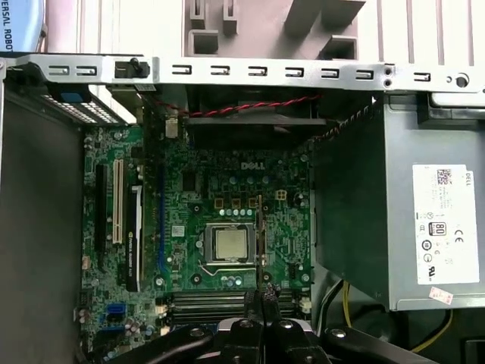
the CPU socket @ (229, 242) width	2.2 inches
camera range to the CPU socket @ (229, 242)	12.5 inches
